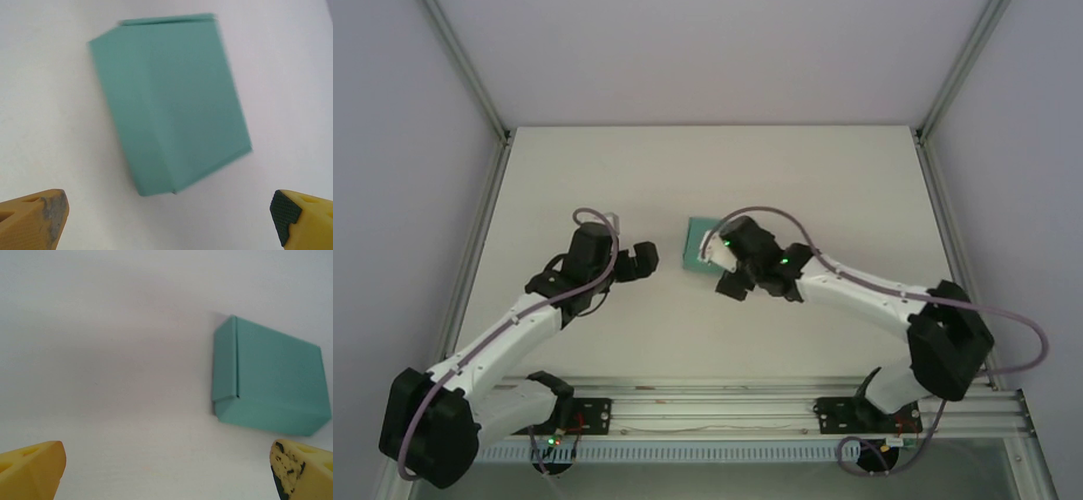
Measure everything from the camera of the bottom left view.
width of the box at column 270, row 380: 5.7 inches
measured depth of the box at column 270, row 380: 8.8 inches
